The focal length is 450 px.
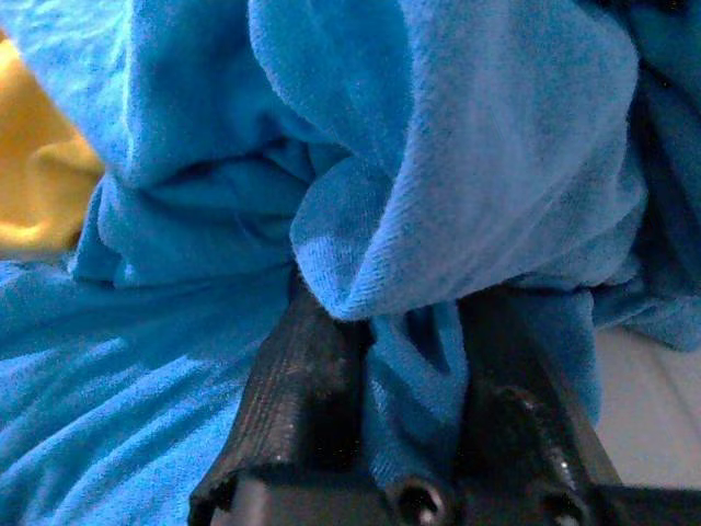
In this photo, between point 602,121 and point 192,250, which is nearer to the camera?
point 602,121

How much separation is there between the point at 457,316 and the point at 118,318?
7.7 cm

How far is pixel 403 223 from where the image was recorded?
5.4cm

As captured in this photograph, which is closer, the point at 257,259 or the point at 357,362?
the point at 357,362

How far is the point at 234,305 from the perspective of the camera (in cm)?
10.2

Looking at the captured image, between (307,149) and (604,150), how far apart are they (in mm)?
45

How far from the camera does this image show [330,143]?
69 mm

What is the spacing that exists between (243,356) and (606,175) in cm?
7.5

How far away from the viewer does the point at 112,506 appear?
78 mm

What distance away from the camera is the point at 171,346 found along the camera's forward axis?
9.9 centimetres

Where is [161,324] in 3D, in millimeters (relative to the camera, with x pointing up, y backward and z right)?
(-15, -101, -42)

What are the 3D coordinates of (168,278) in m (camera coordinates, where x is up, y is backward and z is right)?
(-0.004, -0.089, -0.036)

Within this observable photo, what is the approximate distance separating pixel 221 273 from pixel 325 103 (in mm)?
46

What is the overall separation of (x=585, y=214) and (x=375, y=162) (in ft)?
0.11

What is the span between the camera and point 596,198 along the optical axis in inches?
2.63

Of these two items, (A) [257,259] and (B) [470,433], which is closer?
(B) [470,433]

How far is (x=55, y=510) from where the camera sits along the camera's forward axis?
0.09 metres

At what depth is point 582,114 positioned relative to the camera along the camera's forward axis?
61 mm

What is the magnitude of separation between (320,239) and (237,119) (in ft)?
0.08

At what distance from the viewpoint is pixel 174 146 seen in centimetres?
6.9

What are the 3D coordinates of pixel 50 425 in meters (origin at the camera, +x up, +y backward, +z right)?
(-0.036, -0.096, -0.064)
